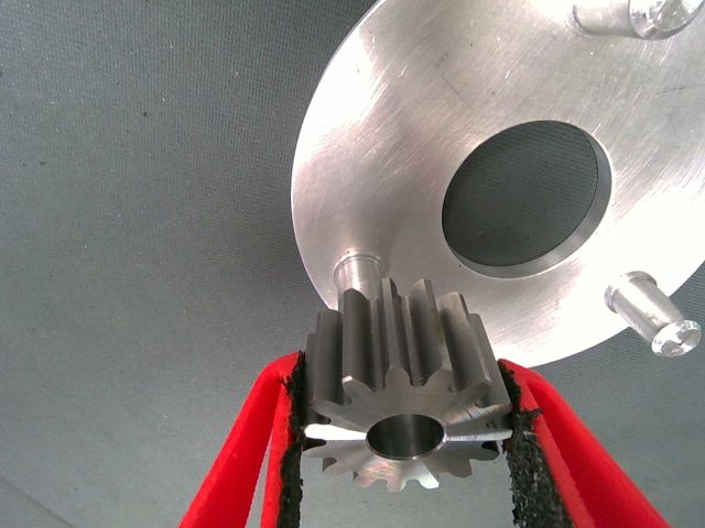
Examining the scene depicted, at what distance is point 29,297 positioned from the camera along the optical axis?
0.447 feet

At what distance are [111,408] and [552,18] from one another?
193mm

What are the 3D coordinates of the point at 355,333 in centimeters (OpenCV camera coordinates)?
(-0.1, 1.2, 8.1)

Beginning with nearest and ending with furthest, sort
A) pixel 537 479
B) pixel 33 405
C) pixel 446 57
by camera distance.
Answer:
pixel 537 479, pixel 446 57, pixel 33 405

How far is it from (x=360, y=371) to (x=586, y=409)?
154mm

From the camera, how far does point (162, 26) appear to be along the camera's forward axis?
0.324 ft

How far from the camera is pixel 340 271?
12.7 cm

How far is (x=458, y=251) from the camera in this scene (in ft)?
0.45

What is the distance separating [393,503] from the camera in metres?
0.22

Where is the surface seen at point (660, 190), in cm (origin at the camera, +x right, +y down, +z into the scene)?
(8.9, -2.3, 12.5)

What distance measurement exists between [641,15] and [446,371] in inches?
2.95

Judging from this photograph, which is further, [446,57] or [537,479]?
[446,57]

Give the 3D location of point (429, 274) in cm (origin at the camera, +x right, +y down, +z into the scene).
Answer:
(2.2, 0.2, 13.4)

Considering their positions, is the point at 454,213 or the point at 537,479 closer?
the point at 537,479

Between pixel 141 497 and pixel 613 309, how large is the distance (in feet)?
0.71

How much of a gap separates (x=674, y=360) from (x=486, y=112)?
13.8cm

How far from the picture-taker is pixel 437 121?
109mm

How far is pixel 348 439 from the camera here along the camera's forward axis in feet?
0.27

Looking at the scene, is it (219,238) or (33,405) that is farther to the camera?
(33,405)

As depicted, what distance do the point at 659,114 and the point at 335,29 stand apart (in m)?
0.09

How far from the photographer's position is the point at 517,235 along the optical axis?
13.5cm

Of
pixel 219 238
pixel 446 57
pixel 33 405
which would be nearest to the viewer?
pixel 446 57

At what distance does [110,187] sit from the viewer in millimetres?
119
